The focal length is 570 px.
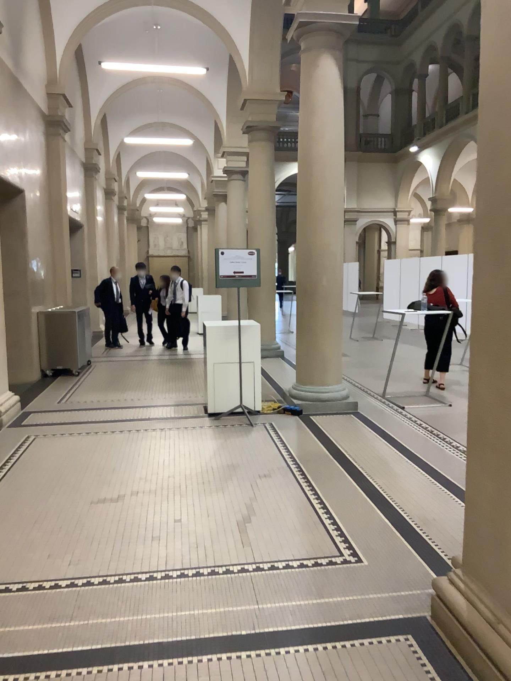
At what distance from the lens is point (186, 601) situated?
2.68 meters

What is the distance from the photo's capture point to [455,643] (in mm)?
2312

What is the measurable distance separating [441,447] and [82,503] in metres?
2.97

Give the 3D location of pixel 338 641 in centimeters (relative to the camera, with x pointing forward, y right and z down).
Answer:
(241, 36, 131)

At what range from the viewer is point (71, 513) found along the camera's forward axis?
364 centimetres

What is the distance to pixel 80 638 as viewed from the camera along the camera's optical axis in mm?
2416

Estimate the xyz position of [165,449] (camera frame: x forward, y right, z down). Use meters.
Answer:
(4.95, -0.78, 1.02)

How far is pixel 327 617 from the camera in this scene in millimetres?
2551

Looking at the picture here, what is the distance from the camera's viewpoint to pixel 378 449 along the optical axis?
4855 mm

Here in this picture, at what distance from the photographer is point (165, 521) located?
11.6 ft

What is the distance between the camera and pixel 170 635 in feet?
7.99

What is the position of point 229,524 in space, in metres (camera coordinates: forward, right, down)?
(3.48, -0.16, 1.18)

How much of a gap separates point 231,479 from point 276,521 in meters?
0.80

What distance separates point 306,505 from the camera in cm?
376

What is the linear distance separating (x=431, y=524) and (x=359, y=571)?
2.52 feet
